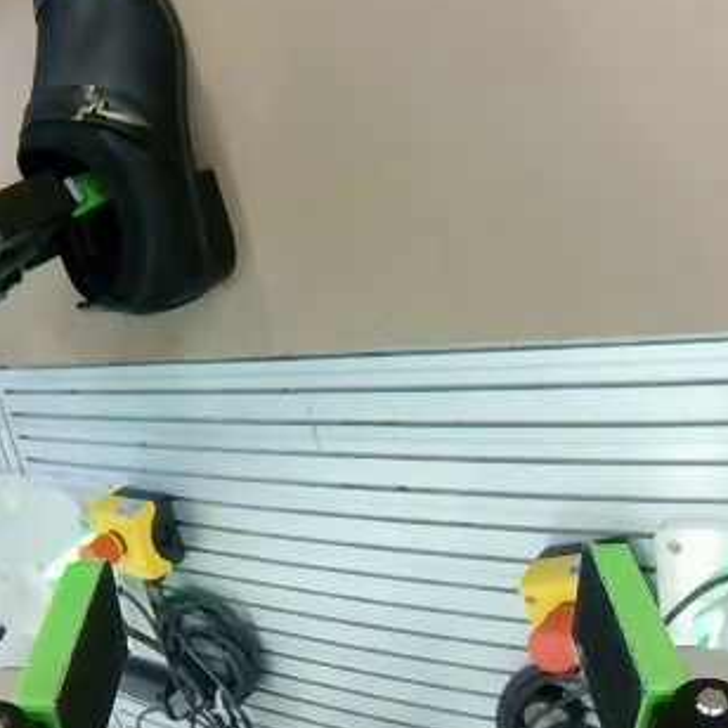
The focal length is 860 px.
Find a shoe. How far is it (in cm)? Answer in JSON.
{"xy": [107, 117], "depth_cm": 46.6}
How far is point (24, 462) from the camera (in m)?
1.024
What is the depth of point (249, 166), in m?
0.513
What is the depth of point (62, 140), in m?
0.469
